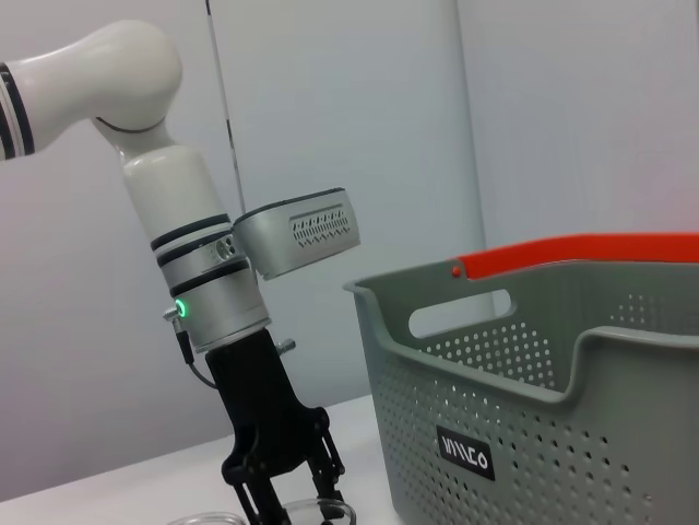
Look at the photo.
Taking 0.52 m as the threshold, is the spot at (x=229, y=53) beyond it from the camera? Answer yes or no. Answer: Yes
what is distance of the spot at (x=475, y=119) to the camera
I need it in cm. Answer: 90.4 cm
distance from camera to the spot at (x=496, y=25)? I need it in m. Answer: 0.821 m
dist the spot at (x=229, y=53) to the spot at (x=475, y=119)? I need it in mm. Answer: 335 mm
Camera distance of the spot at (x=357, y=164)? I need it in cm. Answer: 89.5 cm
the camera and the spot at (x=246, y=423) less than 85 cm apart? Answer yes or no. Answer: Yes
